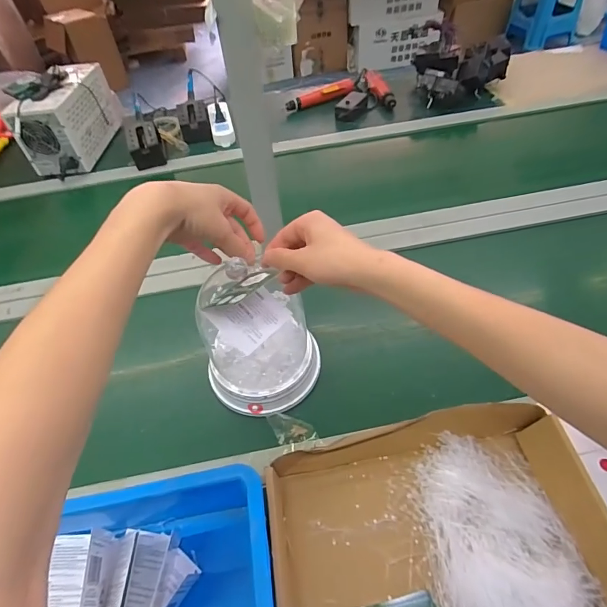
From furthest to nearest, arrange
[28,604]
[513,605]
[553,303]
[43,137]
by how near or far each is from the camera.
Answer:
[553,303], [43,137], [513,605], [28,604]

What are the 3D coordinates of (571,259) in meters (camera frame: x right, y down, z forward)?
(1.121, -0.184, 1.662)

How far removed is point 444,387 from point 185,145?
81.7cm

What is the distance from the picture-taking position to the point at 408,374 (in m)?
0.571

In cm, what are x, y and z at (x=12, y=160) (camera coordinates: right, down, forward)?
(-73.3, -35.9, 99.9)

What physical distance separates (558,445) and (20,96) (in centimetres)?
111.0

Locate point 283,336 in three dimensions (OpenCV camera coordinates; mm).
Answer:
(-25, 43, 516)

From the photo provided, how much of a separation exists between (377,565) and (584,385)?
271 mm

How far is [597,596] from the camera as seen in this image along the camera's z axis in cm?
34.5

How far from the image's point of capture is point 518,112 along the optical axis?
0.961 metres

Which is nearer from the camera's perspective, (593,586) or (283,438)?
(593,586)

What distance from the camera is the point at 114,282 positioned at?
9.87 inches

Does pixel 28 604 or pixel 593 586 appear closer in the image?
pixel 28 604

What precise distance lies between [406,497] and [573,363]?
249mm

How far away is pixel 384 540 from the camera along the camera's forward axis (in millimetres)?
403

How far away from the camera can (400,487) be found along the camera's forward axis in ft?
1.414

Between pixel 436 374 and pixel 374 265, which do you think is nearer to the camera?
pixel 374 265

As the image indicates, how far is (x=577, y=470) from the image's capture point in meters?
0.383

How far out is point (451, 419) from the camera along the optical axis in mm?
449

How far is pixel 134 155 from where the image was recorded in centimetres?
88.8

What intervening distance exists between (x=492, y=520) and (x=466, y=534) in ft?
0.110

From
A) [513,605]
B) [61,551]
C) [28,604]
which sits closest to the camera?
[28,604]

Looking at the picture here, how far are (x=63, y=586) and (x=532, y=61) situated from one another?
5.068 feet
